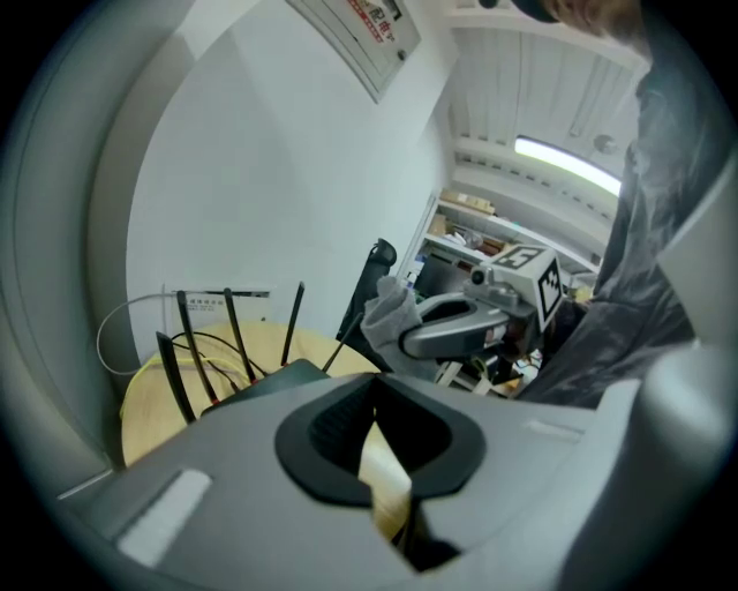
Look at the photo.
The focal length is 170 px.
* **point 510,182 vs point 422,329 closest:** point 422,329
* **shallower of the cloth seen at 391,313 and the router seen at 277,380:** the cloth
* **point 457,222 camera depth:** 185.4 cm
